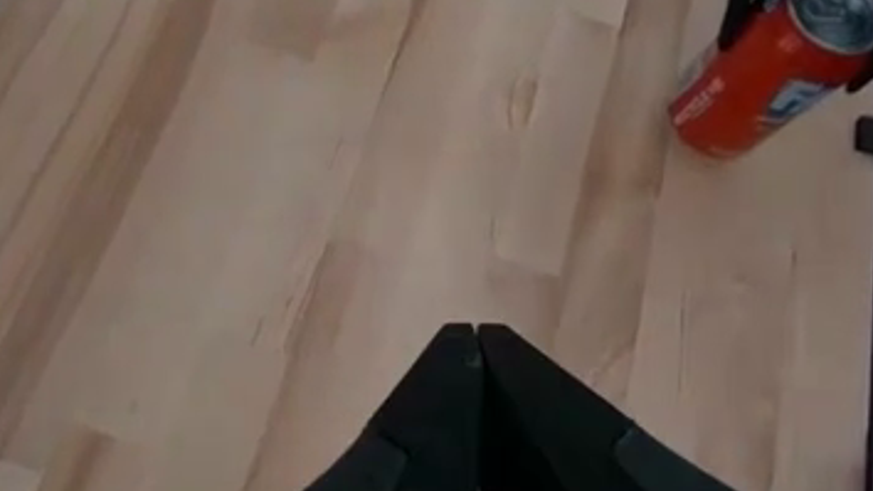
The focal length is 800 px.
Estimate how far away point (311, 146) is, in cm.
47.1
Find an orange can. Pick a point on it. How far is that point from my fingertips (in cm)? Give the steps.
Where the fingertips would meet: pixel (481, 366), depth ≈ 11.0 cm
Orange can: pixel (773, 62), depth ≈ 42.1 cm
Ahead = object depth − fingertip depth = 42.1 − 11.0 = 31.1 cm
Right of the fingertips ≈ 18.4 cm
Down from the fingertips ≈ -10.6 cm
Straight-line distance = √(ahead² + right² + down²) = √(31.1² + 18.4² + (-10.6)²) = 37.7 cm
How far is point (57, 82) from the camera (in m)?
0.457
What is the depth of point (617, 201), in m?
0.496
